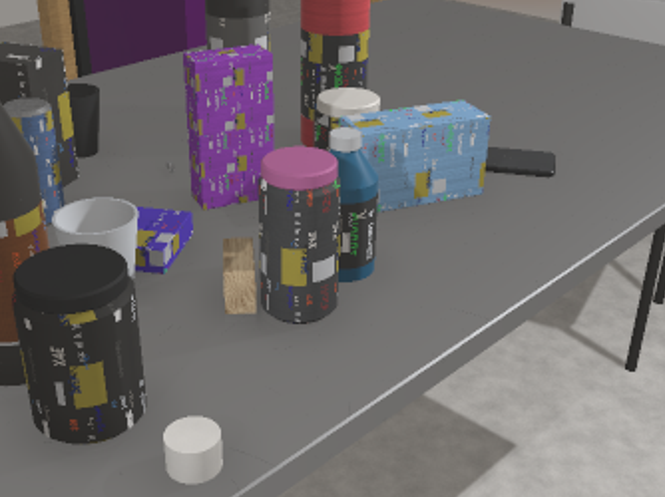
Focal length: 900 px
Camera distance of the box near <425, 152>?
About 40.4 inches

How far is the box near <425, 152> located from the jar near <299, 233>?
About 11.8 inches

quick q: the surface at <90, 148> under 69 inches from the cam?
Yes

Which object, the jar near <299, 233> or the surface at <38, 422>, has more distance to the camera?
The jar near <299, 233>

how far away is the surface at <154, 175> from the camera in this shot
About 44.1 inches

